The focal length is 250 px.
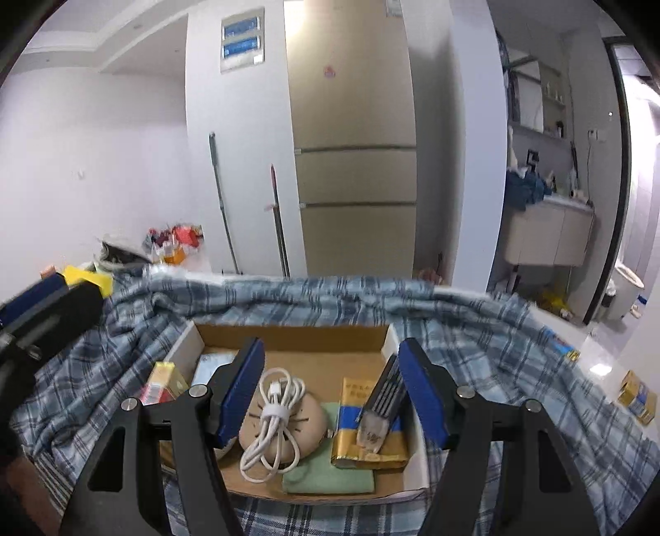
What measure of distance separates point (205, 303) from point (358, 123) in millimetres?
915

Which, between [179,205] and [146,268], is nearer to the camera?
[146,268]

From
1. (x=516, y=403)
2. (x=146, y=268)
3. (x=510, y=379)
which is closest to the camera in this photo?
(x=516, y=403)

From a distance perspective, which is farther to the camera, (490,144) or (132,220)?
(132,220)

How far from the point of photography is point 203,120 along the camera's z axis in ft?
4.478

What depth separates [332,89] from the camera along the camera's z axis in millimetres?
840

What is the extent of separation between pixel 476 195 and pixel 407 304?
1.010m

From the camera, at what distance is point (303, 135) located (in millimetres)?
949

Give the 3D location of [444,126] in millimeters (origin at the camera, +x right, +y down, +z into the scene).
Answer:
(645, -836, 1137)

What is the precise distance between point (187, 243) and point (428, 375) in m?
3.100

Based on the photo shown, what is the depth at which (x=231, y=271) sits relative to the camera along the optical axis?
190.1 centimetres

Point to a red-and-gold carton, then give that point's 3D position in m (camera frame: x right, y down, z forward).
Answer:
(162,382), at (-0.146, 0.094, 0.174)

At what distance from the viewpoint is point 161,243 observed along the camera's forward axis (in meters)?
2.450

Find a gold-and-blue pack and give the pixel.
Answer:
[354, 428]

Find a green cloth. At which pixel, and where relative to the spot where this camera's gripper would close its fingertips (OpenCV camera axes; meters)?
(330,473), offset (0.000, 0.115, 0.021)

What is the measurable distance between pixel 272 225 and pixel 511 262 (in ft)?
5.065

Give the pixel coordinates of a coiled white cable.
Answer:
[272,416]

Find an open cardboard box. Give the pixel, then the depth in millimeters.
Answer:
[296,340], 281 millimeters

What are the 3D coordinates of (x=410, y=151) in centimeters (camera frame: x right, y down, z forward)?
(33.9, -51.7, 93.2)

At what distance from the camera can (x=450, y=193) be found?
120.7 centimetres

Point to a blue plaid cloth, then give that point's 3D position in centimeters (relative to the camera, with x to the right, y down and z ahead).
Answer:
(515, 370), at (20.6, 10.5, 20.9)

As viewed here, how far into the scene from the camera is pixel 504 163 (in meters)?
0.921

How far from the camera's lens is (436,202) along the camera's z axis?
1433 mm
